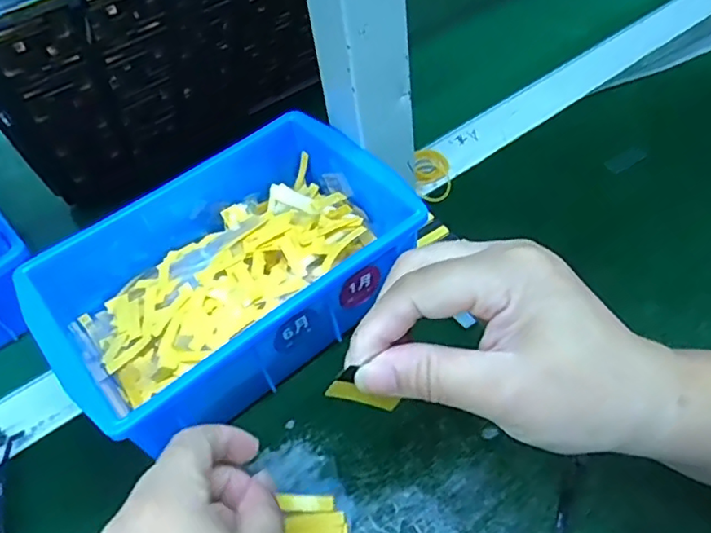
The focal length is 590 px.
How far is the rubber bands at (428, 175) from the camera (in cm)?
43.9
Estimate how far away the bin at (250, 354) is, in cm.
35.7
